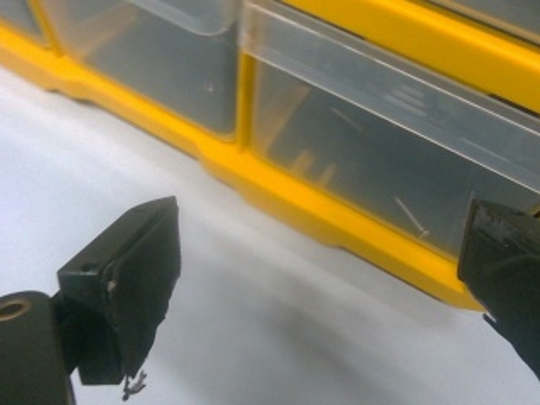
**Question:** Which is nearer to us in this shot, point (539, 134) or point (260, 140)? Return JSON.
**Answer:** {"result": "point (539, 134)"}

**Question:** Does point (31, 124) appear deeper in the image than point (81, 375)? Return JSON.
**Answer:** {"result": true}

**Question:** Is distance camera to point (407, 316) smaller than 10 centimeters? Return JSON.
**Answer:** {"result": false}

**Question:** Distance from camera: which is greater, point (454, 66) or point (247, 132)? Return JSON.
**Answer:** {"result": "point (247, 132)"}

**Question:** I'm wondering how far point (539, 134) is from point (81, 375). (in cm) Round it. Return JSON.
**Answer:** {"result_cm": 12}

